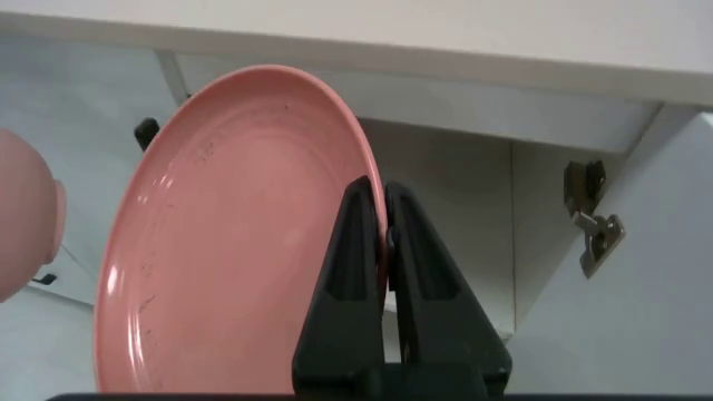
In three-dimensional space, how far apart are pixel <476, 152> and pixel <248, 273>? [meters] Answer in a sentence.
The 3D distance between pixel <476, 152> and pixel <248, 273> comes to 0.578 metres.
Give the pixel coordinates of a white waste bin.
I can't tell, because I don't see any white waste bin.
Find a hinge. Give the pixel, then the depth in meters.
<589, 217>, 0.293 metres
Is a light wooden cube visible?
no
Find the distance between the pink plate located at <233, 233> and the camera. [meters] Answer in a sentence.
The range from the camera to the pink plate located at <233, 233> is 0.166 metres.
